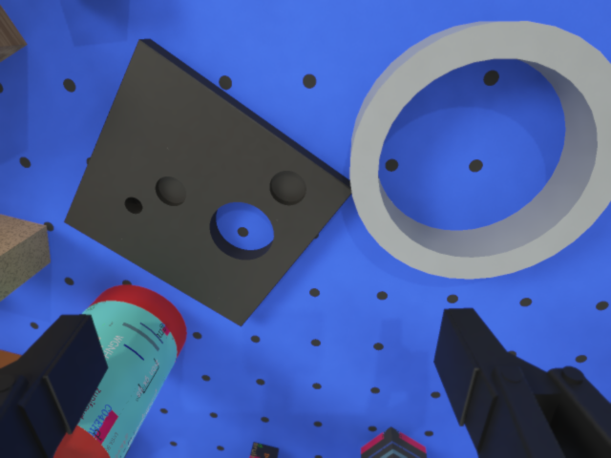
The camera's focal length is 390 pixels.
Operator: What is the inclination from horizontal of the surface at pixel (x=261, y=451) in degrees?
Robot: 90 deg
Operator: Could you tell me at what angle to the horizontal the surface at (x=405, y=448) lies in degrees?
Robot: 90 deg
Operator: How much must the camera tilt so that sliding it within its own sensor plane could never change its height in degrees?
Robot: 28 deg
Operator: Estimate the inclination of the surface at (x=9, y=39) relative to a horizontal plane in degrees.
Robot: 90 deg
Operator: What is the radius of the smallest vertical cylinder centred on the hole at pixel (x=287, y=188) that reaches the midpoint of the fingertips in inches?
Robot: 1 inch
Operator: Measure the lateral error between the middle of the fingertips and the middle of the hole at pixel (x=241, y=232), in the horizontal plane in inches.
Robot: 1 inch
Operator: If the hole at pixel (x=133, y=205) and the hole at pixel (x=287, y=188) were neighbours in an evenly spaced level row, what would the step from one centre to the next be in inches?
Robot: 3 inches
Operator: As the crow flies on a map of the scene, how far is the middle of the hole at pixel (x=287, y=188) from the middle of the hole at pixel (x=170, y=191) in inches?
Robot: 2 inches
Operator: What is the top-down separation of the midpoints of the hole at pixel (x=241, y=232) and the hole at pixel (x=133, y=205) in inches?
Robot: 2 inches
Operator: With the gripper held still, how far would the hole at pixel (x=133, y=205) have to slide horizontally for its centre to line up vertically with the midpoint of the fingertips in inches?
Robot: 3 inches
